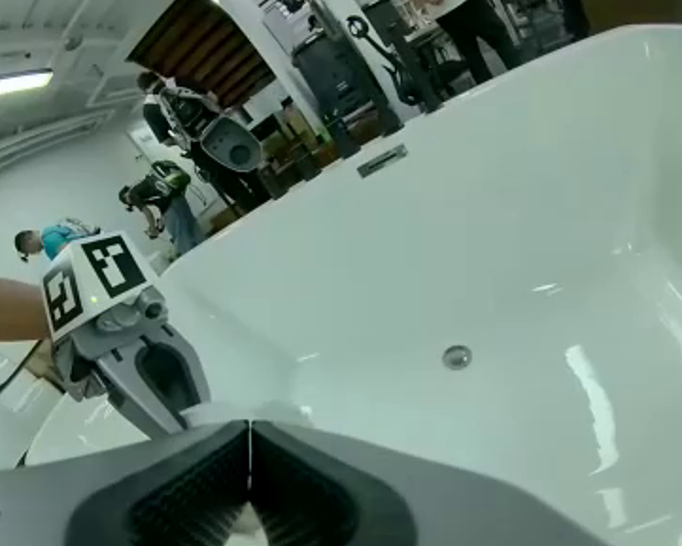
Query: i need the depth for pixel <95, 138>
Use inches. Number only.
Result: 112
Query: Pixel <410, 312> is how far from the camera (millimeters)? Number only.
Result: 716
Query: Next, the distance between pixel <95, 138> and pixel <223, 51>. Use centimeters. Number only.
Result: 222
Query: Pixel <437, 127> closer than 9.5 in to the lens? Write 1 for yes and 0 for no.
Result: 0
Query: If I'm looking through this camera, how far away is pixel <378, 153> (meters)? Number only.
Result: 0.59
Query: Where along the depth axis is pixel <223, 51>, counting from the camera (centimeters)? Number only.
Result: 315
